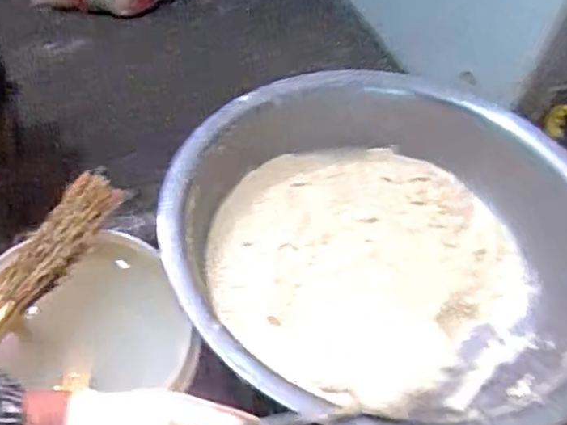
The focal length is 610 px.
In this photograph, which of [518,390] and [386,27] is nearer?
[518,390]

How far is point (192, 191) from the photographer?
0.746 metres

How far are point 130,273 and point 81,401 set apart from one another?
1.257ft

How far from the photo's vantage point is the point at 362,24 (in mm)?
1382

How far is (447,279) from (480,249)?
80 millimetres

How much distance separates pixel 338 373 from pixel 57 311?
388 mm

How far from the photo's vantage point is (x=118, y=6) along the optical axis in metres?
1.520

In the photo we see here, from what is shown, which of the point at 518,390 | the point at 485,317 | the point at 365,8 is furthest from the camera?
the point at 365,8

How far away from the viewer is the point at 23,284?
61.4cm

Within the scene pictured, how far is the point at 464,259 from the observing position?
87.5 cm

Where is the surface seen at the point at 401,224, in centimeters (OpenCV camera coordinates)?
(16.0, 1.5, 87.7)

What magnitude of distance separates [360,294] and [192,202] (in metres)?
0.252

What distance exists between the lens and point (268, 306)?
79.9 cm

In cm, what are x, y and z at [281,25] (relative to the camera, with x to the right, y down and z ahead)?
(-0.5, -42.6, 139.2)

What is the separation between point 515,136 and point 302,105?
293 mm

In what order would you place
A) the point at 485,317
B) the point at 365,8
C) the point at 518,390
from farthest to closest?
the point at 365,8, the point at 485,317, the point at 518,390

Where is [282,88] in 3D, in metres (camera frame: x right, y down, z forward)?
(-0.002, -0.180, 0.890)

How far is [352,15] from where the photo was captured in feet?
4.480

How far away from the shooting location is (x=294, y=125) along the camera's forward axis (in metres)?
0.915

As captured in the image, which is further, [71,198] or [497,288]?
[497,288]

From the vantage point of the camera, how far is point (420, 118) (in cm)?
96.8

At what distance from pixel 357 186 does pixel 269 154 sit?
0.136 meters

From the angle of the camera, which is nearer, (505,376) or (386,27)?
(505,376)
